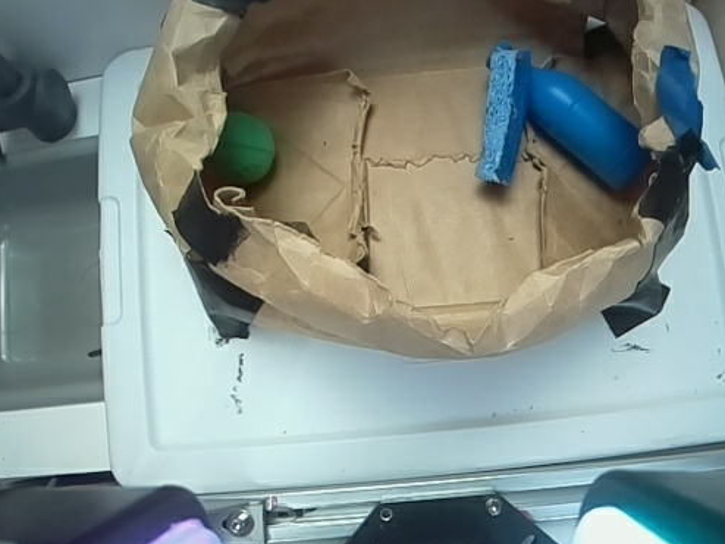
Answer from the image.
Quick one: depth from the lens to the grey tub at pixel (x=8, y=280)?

36.0 centimetres

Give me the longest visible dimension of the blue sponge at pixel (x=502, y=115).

7.2 centimetres

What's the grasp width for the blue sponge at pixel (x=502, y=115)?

2.2 centimetres

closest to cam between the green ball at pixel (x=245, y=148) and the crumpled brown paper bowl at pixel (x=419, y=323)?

the crumpled brown paper bowl

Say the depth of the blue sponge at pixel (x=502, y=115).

25.7 centimetres

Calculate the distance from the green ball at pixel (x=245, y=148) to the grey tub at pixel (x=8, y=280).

24.4 centimetres

